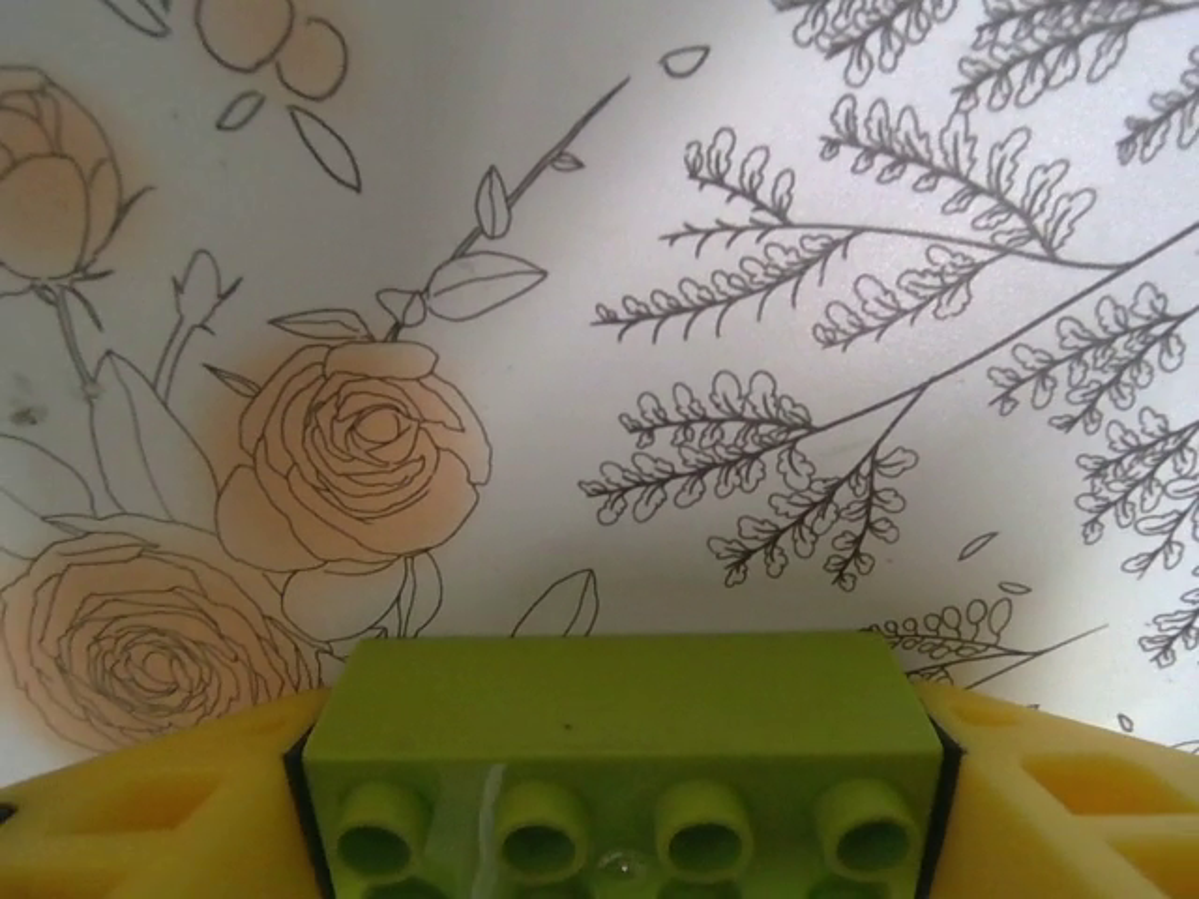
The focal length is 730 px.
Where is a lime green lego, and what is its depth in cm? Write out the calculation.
Pixel: (735, 766)
Opposite edges: (304, 766), (939, 766)
Size in pixels = 939 - 304 = 635 px
Actual size ~ 6.1 cm
Depth = focal length * actual size / size in pixels = 730 * 6.1 / 635 = 7.0 cm
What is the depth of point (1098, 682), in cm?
9.0
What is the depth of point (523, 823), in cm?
6.7
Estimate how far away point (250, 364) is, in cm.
7.5
